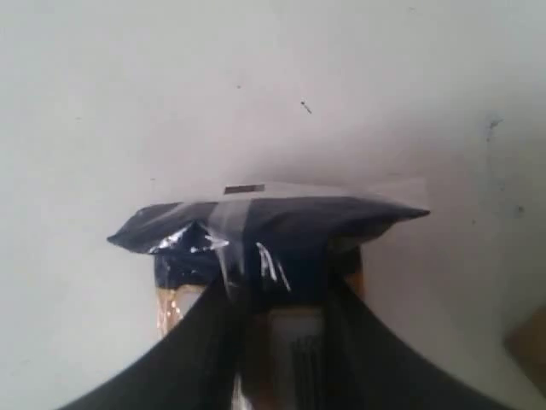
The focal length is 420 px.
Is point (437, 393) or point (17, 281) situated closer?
point (437, 393)

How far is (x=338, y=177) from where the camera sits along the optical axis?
173mm

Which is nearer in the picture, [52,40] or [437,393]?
[437,393]

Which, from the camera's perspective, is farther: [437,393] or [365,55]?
[365,55]

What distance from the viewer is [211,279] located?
0.354ft

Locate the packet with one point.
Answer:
[273,225]

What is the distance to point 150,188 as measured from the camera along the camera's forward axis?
173 mm

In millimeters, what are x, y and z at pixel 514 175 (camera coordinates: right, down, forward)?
(99, -4, 174)

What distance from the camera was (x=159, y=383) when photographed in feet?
0.214

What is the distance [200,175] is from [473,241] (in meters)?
0.114

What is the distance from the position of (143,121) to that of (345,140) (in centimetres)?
8.4

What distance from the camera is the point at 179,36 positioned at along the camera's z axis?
177 mm

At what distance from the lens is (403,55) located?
177 mm

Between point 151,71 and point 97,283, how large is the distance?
89 mm

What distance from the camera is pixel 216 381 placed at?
76 mm

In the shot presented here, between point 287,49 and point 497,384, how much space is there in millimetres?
160

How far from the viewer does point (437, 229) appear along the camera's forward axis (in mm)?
172

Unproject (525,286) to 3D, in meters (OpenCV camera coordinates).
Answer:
(0.101, 0.040, 0.170)
